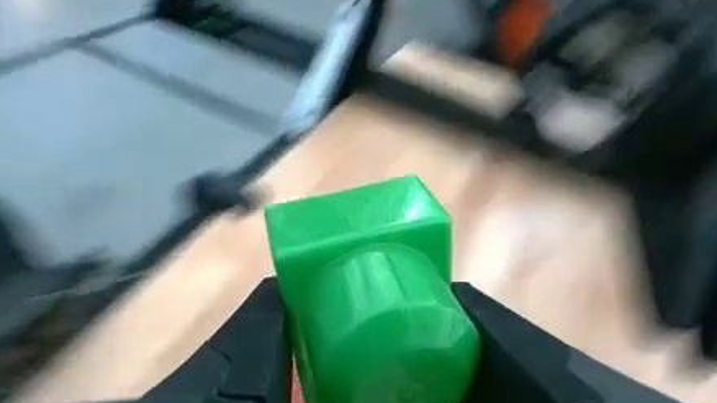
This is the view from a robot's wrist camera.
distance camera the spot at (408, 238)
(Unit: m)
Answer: Around 0.090 metres
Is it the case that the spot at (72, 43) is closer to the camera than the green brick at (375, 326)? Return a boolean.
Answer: False
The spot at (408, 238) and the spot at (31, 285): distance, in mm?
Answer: Around 241 millimetres
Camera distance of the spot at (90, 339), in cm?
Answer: Around 29.7 centimetres
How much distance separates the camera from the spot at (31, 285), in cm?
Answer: Around 25.4 centimetres
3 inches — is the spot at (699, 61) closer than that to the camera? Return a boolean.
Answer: False
